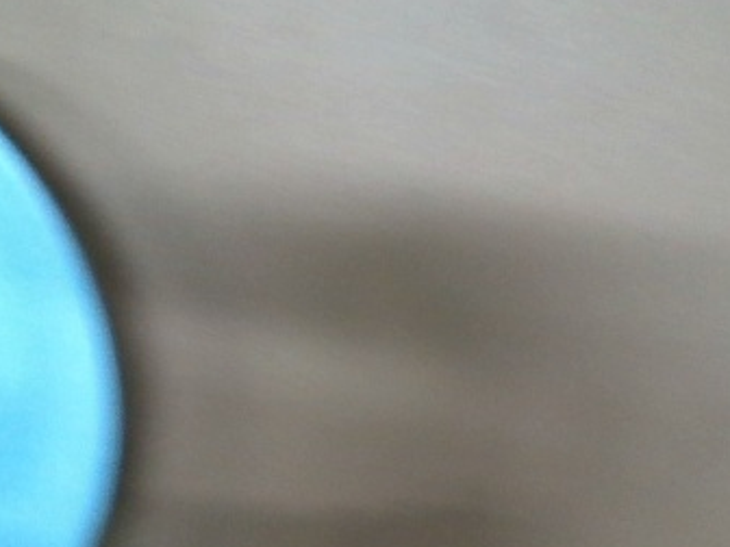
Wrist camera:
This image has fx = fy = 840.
What is the distance between the camera and the spot at (476,144)?
(A) 473 millimetres (B) 1003 millimetres (C) 223 millimetres (D) 2126 millimetres
C
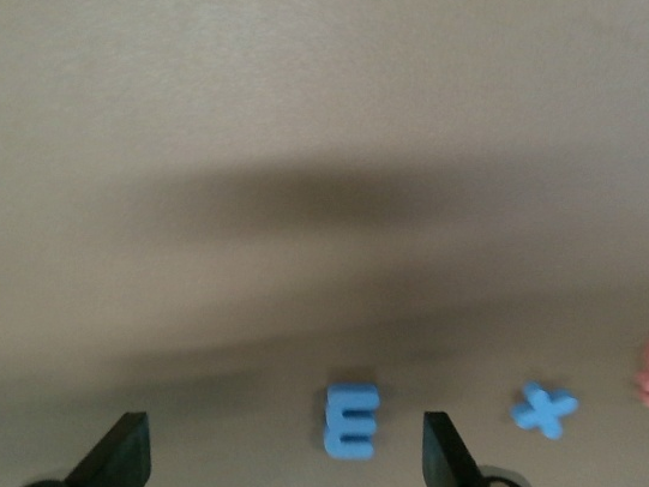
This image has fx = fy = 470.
What is the distance between the camera and the spot at (221,84)?
(A) 182 millimetres (B) 97 millimetres
A
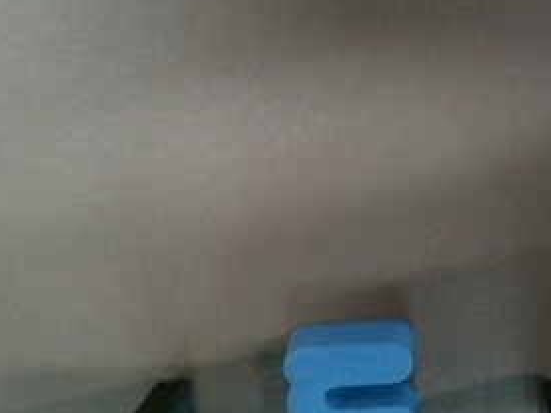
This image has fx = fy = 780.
What is the distance between the camera and the spot at (185,229)?
(A) 252 millimetres (B) 149 millimetres
B
